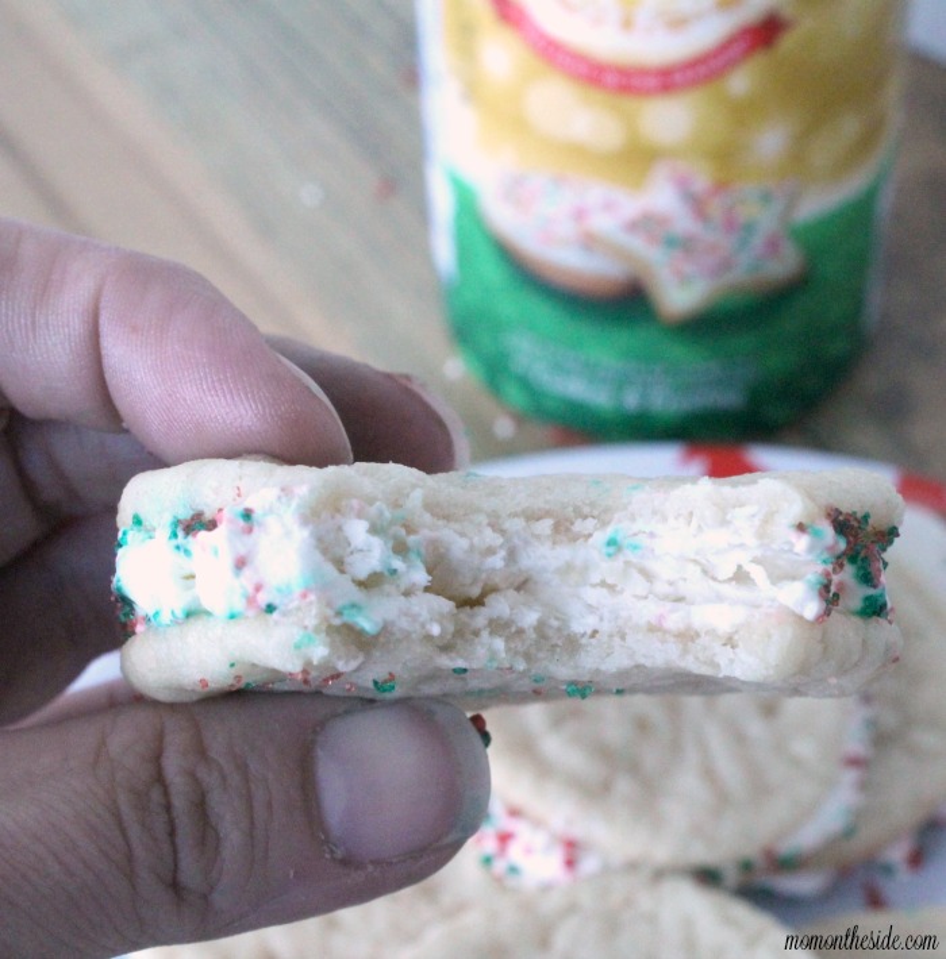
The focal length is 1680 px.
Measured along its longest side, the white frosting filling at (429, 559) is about 64 mm.
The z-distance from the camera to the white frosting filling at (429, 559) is 144 mm.
